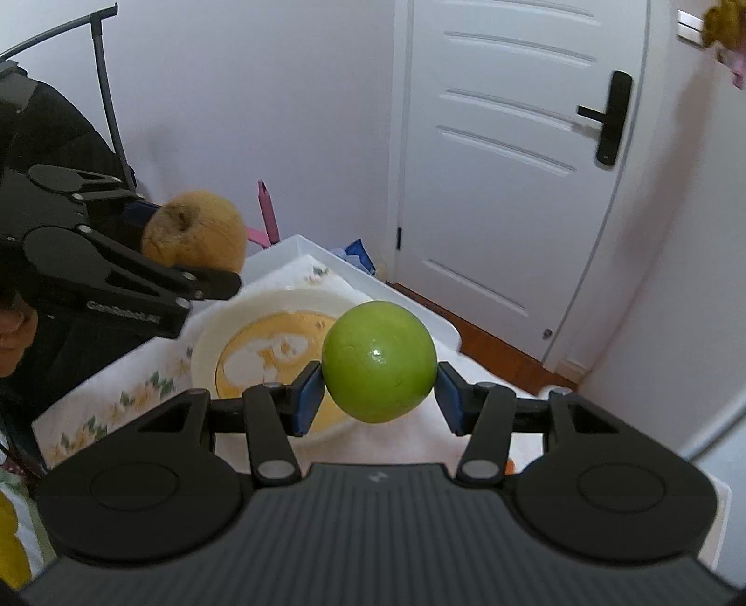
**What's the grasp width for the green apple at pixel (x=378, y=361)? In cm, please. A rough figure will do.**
About 4 centimeters

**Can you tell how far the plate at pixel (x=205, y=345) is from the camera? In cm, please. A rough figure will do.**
About 33 centimeters

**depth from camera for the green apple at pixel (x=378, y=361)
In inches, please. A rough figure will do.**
About 5 inches

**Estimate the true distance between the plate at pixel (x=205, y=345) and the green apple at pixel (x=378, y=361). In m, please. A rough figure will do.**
About 0.28 meters

